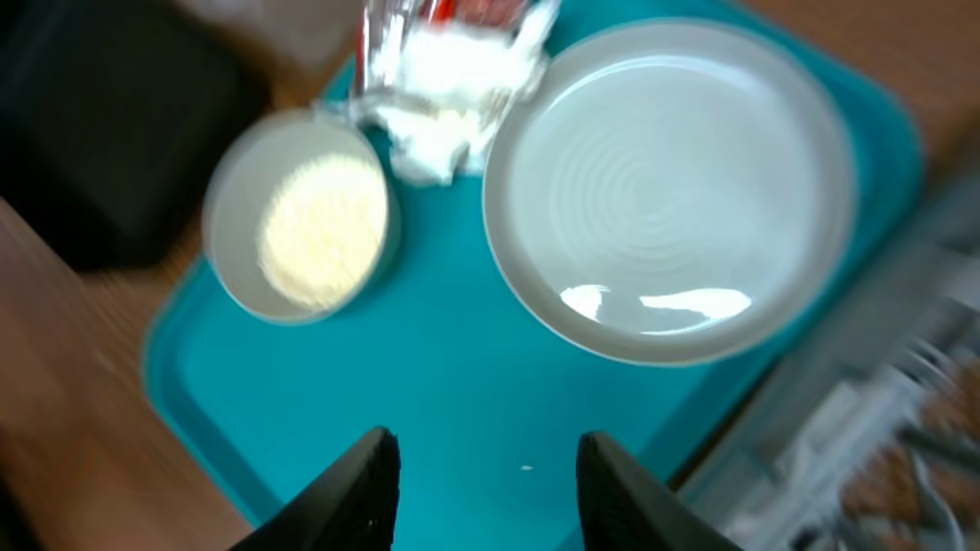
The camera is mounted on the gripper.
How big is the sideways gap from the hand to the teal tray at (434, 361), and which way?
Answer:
Left: 3.2 cm.
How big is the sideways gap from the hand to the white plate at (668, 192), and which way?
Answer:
Right: 10.1 cm.
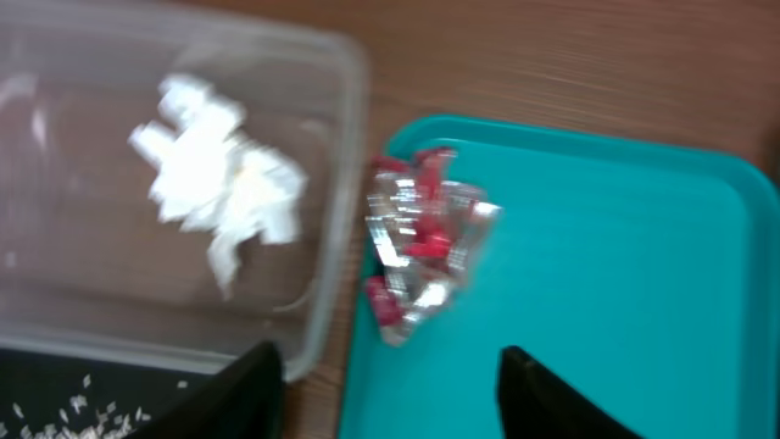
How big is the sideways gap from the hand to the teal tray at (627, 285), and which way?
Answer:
Right: 17.7 cm.
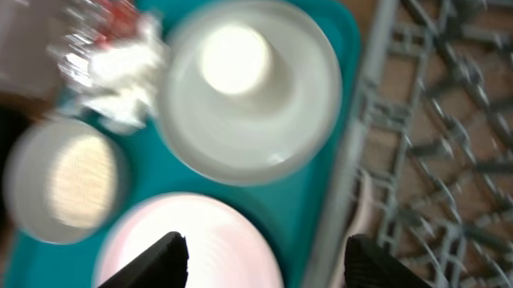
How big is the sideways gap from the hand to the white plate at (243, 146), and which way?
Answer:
Left: 2.2 cm.
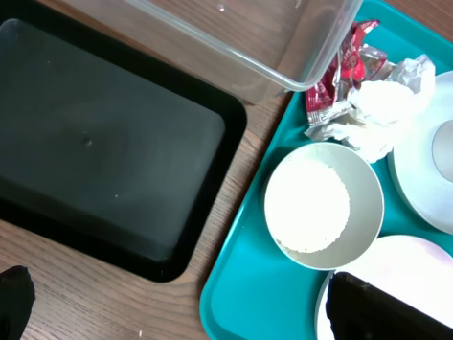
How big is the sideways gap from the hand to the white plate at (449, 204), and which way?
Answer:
Right: 31.2 cm.
